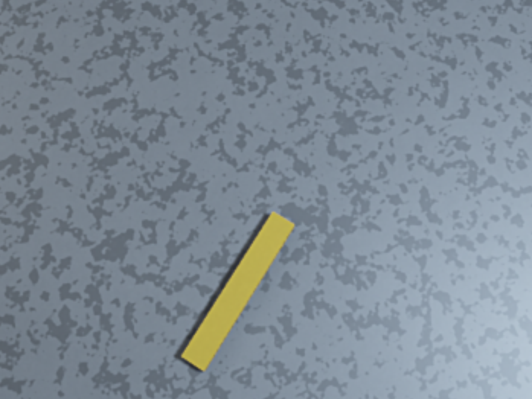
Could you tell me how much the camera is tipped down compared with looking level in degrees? ~77 degrees
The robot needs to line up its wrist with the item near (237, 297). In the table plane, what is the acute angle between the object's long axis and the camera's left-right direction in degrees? ~58 degrees
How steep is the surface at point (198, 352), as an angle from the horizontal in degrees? ~0 degrees
